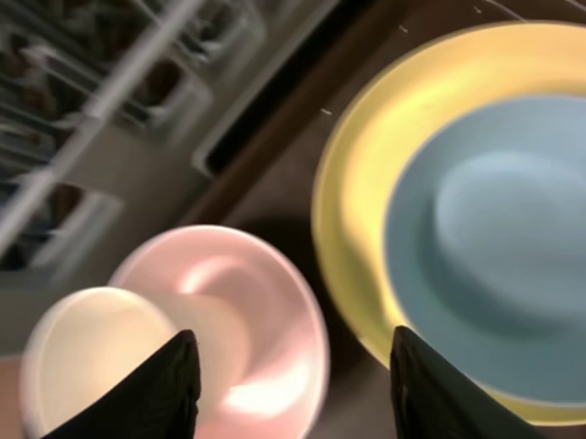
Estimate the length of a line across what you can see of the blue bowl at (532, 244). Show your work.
True size ≈ 14.6 cm
Opposite edges: (532, 96), (532, 399)
Size in pixels = 399 - 96 = 303 px
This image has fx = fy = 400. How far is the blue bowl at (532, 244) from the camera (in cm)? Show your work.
Depth = focal length × true size / size in pixels = 400 × 14.6 / 303 = 19.3 cm
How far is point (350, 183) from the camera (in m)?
0.217
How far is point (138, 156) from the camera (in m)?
0.185
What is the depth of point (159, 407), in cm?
6.9
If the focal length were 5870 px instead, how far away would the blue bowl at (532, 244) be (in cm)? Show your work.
Depth = focal length × true size / size in pixels = 5870 × 14.6 / 303 = 282.8 cm
